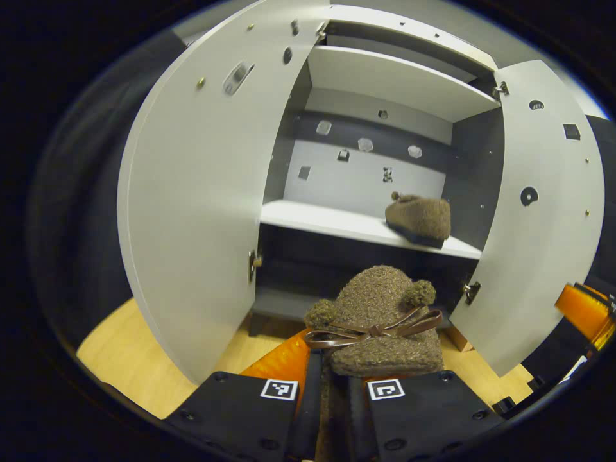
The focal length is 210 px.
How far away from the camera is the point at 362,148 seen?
569 mm

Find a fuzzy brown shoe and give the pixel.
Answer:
[376, 321]

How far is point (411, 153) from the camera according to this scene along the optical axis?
555mm

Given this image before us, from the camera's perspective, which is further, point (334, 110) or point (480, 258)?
point (334, 110)

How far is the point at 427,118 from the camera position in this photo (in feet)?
1.63

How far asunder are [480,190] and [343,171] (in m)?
0.42

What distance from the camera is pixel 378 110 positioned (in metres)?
0.51

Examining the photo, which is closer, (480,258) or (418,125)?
(480,258)

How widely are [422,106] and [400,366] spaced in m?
0.73

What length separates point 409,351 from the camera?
0.276ft

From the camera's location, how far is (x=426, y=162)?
1.839 feet

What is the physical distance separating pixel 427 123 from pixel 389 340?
28.04 inches

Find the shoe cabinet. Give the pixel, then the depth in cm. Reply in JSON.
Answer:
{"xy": [373, 147], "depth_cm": 56.4}

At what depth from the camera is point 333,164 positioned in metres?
0.59

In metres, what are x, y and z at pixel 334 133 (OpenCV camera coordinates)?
(0.073, -0.337, 0.560)

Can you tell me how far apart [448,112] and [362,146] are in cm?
33.5

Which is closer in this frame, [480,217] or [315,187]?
[480,217]

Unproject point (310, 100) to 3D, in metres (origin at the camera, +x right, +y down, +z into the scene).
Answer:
(-0.005, -0.455, 0.514)

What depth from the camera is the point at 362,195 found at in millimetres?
617
